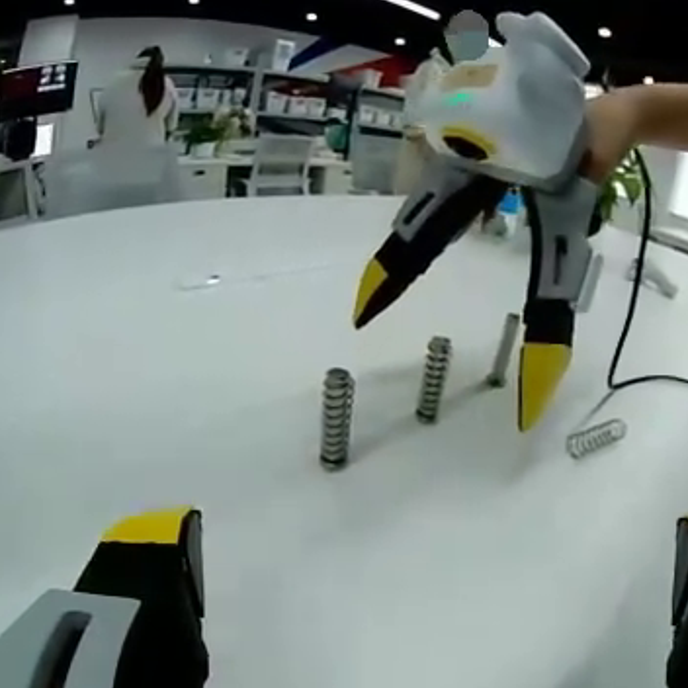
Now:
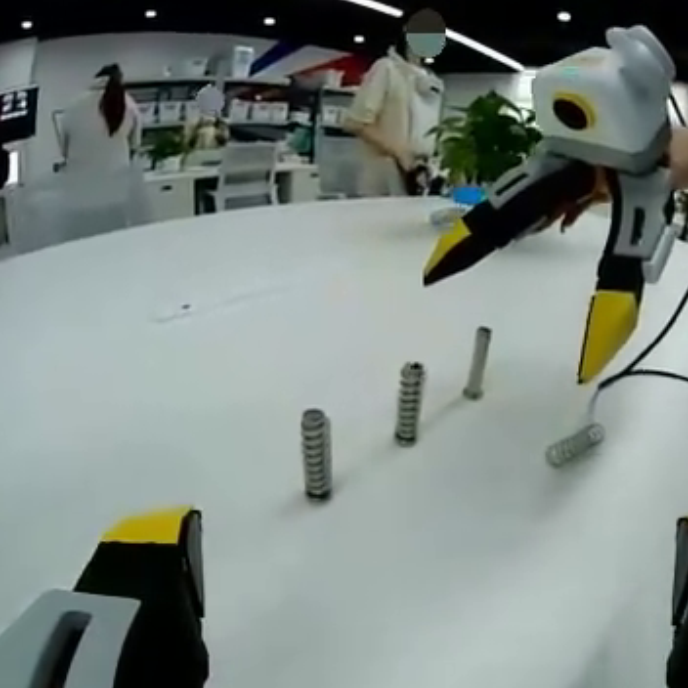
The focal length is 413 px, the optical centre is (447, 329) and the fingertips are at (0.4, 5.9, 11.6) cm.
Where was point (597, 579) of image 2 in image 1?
[608, 573]
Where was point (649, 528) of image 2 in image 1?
[659, 530]
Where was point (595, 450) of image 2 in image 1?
[614, 446]
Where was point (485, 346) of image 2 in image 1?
[512, 333]
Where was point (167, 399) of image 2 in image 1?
[185, 364]
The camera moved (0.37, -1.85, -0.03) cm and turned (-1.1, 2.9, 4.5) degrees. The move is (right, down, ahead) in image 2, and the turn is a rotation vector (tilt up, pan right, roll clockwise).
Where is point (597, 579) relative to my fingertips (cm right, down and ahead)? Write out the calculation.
In image 1: (608, 573)
Lens distortion: too large to triangulate
Estimated depth ≈ 17.7 cm
Right of the camera ≈ 7.9 cm
Down from the camera ≈ 13.1 cm
From the fingertips = (right, down, depth) − fingertips = (7.9, 13.1, 17.7) − (0.4, 5.9, 11.6) = (7.5, 7.2, 6.1) cm
Between the fingers? no
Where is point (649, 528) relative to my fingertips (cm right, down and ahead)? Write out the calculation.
In image 1: (659, 530)
Lens distortion: too large to triangulate
Estimated depth ≈ 21.0 cm
Right of the camera ≈ 12.5 cm
Down from the camera ≈ 12.2 cm
From the fingertips = (right, down, depth) − fingertips = (12.5, 12.2, 21.0) − (0.4, 5.9, 11.6) = (12.1, 6.3, 9.4) cm
Between the fingers? no
